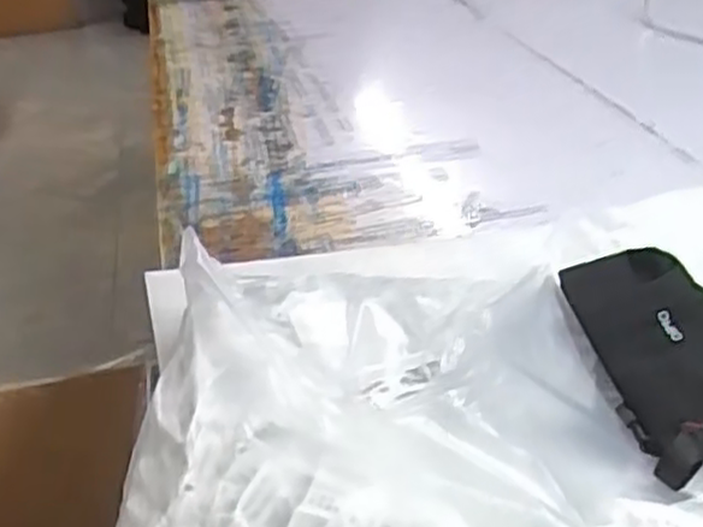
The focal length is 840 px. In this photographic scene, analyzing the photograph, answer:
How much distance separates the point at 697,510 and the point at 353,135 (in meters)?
0.714

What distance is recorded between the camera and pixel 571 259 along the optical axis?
2.138 ft

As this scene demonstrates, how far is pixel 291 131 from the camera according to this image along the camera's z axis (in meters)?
1.102

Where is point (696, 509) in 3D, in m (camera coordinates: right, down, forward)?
(0.187, 0.134, 0.451)

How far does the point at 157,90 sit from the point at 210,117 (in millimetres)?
166

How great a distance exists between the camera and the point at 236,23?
5.208 ft

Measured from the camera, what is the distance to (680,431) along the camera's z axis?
479 mm

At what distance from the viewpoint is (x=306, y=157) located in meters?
1.038

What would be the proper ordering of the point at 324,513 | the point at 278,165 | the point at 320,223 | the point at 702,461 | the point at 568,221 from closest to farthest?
the point at 324,513 < the point at 702,461 < the point at 568,221 < the point at 320,223 < the point at 278,165

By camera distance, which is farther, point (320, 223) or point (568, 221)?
point (320, 223)

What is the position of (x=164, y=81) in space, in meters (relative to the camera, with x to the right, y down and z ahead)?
(-0.290, -0.283, 1.320)

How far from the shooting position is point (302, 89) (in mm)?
1250

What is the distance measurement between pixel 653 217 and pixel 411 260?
0.225m

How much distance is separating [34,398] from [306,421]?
0.577 meters

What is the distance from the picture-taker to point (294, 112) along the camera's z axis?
116.0 cm

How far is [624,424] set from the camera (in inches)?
20.73

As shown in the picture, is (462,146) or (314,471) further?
(462,146)

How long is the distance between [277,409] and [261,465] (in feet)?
0.117

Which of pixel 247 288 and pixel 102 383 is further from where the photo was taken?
pixel 102 383

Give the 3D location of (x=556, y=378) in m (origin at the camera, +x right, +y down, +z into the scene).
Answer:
(0.130, 0.073, 0.529)

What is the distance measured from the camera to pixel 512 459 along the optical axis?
0.442m

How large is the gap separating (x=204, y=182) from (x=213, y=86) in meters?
0.377

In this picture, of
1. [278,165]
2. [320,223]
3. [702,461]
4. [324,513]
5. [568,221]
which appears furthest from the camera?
[278,165]
